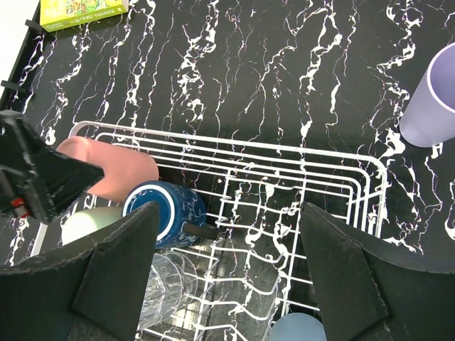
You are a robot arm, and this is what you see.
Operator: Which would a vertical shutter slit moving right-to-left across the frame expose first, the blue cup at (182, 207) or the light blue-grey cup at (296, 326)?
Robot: The light blue-grey cup.
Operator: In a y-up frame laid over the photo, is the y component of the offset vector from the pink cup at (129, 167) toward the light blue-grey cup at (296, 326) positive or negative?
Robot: Negative.
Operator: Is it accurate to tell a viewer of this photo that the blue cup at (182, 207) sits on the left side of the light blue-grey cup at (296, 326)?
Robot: Yes.
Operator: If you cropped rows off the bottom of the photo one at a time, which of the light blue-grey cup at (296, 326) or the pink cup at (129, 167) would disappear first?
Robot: The light blue-grey cup.
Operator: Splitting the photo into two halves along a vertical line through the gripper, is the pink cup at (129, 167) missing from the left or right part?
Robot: Right.
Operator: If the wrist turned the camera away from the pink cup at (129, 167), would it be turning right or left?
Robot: Right.
